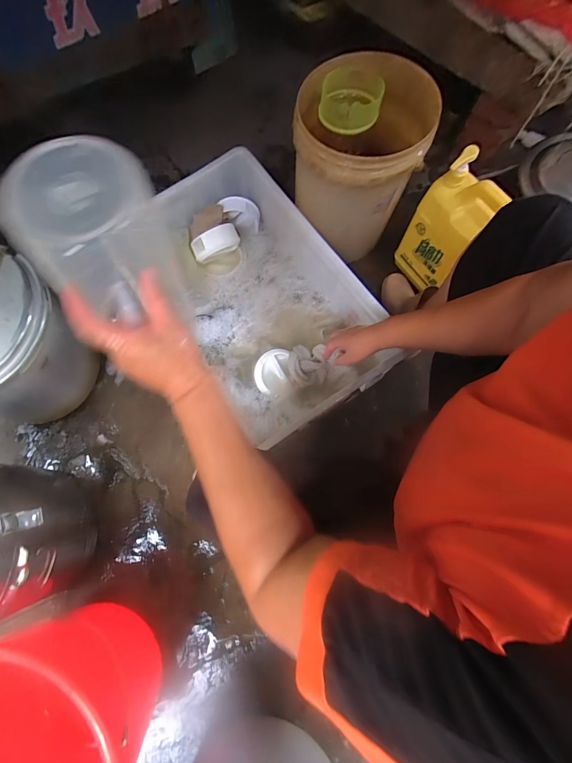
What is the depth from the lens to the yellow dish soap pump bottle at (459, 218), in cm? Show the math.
Edges: (492, 181), (408, 282)
Physical size across the line of sight ≈ 31.3 cm
Size in the image = √((492 − 408)² + (282 − 181)²) = 131 px
Focal length ≈ 330 px
Depth = focal length × physical size ÷ size in the image = 330 × 31.3 ÷ 131 = 78.8 cm
